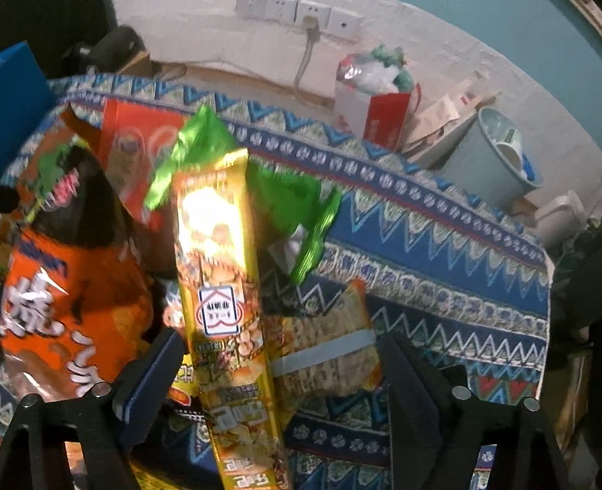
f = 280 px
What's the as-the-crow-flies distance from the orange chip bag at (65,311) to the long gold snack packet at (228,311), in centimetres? About 7.8 cm
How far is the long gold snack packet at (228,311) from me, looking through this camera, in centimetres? About 12.8 cm
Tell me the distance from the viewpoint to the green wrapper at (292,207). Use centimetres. About 18.5 cm
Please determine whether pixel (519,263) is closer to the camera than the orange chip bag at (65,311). No
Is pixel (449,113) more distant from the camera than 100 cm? No
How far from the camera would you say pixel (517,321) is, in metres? About 0.198 m
